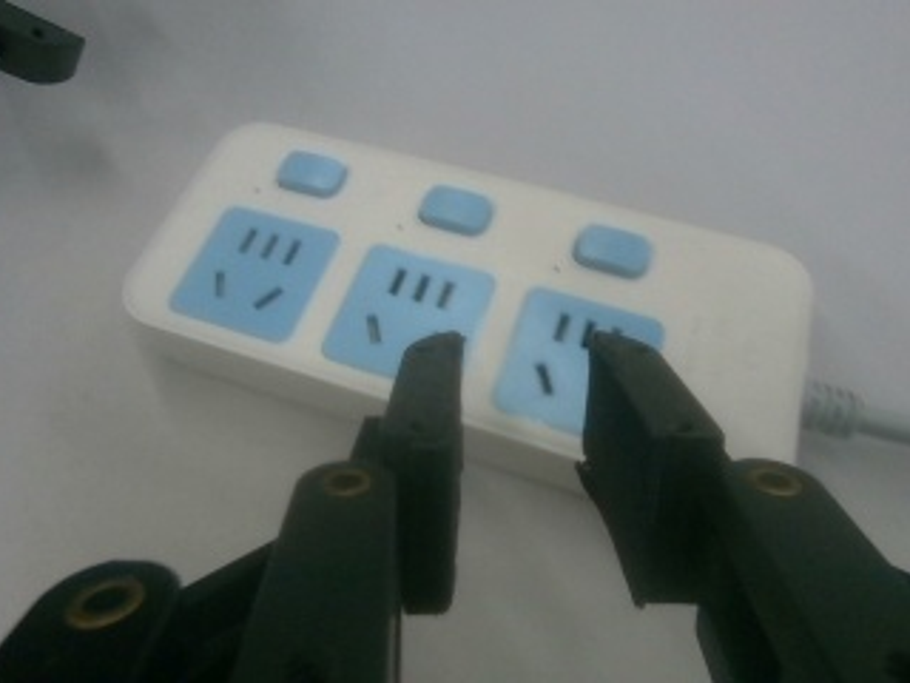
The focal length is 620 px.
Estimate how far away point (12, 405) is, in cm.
17.1
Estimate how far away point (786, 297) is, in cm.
15.1
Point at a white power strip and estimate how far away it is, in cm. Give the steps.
Location: (339, 249)
Opposite edges: (156, 235), (798, 399)
Span in pixels = sqrt((798 - 156)**2 + (399 - 235)**2) = 663 px
Real span ~ 16.3 cm
Distance = focal length * real span / span in pixels = 620 * 16.3 / 663 = 15.2 cm
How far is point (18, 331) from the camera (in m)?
0.181
